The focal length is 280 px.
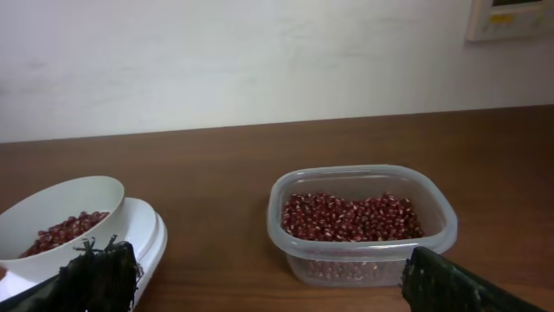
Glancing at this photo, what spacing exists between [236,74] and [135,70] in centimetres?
21.4

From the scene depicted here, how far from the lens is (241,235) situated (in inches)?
13.40

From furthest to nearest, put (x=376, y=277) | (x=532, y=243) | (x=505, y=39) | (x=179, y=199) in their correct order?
(x=505, y=39) > (x=179, y=199) > (x=532, y=243) > (x=376, y=277)

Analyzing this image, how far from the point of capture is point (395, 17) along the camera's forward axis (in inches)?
20.19

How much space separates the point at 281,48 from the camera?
1.802 feet

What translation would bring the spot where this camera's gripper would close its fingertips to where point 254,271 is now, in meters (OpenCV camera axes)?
(-0.020, 0.086, 0.198)

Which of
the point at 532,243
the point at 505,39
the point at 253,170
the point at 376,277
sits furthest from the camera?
the point at 505,39

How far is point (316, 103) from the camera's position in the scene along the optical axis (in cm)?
60.1

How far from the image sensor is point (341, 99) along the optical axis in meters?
0.593

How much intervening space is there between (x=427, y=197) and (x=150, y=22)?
556 millimetres

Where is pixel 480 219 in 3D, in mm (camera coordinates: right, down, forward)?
(240, 75, 324)

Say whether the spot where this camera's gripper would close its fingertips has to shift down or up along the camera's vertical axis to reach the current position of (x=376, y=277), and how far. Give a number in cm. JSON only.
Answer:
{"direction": "down", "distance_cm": 7.4}

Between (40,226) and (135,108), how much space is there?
0.375m

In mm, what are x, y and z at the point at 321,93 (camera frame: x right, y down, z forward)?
(99, -131, 590)

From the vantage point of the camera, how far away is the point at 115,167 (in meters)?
0.518

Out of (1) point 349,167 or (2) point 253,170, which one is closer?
(1) point 349,167

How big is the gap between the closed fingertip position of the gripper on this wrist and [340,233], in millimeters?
183

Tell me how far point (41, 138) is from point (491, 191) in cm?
90.7

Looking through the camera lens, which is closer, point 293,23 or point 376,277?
point 376,277

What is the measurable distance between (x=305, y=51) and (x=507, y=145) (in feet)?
1.264

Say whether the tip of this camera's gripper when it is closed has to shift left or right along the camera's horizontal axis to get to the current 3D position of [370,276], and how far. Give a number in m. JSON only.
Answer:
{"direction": "right", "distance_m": 0.086}

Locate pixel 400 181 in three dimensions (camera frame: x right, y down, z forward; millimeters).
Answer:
(133, 27, 296)

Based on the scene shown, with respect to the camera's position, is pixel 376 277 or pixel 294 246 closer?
pixel 294 246

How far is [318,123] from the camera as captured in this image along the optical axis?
60.1 cm

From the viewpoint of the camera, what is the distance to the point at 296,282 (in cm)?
27.6

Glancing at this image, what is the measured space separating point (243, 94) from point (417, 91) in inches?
14.25

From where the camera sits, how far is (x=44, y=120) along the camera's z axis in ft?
2.135
